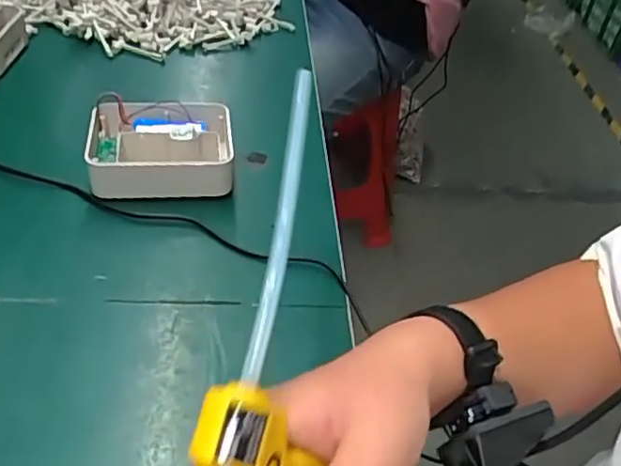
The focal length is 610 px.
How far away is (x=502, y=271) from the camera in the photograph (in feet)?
6.19

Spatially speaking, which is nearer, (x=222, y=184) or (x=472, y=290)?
(x=222, y=184)

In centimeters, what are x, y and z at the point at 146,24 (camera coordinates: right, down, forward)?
(-20.1, -25.5, 74.7)

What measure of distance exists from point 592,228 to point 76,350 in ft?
5.86

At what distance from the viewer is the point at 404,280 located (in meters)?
1.86

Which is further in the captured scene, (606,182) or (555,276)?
(606,182)

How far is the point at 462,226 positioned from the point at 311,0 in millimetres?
915

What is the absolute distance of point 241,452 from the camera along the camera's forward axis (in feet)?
0.76

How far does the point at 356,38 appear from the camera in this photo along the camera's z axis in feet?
3.77

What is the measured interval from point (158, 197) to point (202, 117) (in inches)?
3.77

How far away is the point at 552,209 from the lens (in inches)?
73.06

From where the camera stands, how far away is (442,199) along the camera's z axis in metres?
1.81

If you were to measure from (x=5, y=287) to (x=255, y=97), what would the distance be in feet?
1.17

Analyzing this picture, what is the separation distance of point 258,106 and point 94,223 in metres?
0.25

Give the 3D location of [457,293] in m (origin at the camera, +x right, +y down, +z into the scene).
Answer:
(0.459, 0.189, 1.916)

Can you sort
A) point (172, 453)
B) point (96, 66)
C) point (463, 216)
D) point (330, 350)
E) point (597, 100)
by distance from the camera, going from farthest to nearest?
point (597, 100) > point (463, 216) > point (96, 66) > point (330, 350) > point (172, 453)

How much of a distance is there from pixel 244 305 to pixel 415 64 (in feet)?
3.00

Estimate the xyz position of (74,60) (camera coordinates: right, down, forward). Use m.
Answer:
(-0.275, -0.201, 0.709)

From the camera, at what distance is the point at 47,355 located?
433 mm

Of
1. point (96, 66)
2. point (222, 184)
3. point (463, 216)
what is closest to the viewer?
point (222, 184)

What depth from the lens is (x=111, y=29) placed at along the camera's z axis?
0.74m

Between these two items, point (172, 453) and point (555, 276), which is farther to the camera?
point (555, 276)

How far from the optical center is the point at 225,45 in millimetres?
766
